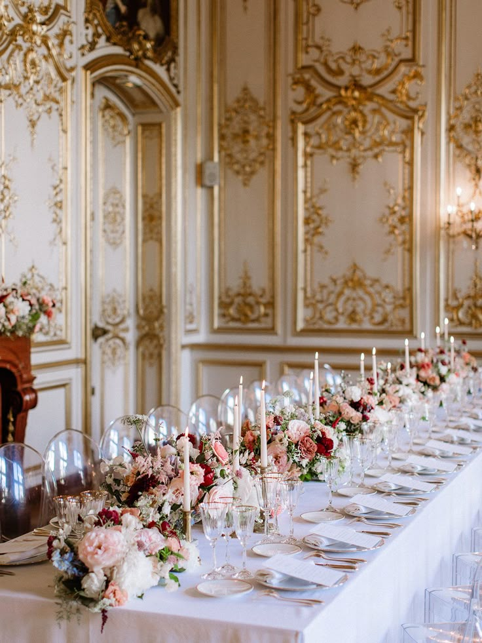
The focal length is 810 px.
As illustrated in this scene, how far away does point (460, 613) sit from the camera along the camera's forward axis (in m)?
2.80

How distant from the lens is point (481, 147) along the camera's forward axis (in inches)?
272

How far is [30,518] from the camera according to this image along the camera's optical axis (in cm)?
303

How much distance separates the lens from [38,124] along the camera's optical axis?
18.3 ft

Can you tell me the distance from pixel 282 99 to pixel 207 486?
5763mm

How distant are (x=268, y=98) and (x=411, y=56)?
1.34 m

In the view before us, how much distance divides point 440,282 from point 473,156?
1.11 metres

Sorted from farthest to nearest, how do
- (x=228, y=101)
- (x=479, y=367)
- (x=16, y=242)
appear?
(x=228, y=101) > (x=479, y=367) > (x=16, y=242)

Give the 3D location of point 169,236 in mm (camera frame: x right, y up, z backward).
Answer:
(-659, 782, -7414)

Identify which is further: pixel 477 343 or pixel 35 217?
pixel 477 343

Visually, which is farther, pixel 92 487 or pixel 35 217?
pixel 35 217

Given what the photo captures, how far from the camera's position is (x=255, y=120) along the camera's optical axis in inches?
300

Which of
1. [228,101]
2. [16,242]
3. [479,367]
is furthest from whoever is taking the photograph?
[228,101]

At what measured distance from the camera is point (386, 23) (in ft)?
23.6

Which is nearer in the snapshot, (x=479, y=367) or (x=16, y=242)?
(x=16, y=242)

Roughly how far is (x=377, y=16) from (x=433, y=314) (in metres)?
2.71

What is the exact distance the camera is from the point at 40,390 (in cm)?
564

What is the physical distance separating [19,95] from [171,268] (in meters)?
2.42

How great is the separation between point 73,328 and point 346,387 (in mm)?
2985

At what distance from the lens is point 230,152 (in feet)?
25.3

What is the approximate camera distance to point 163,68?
23.5 ft

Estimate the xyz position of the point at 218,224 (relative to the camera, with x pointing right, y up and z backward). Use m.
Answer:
(-0.22, 0.94, -7.79)

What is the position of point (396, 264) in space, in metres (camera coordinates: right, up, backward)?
(1.39, 0.51, -7.21)
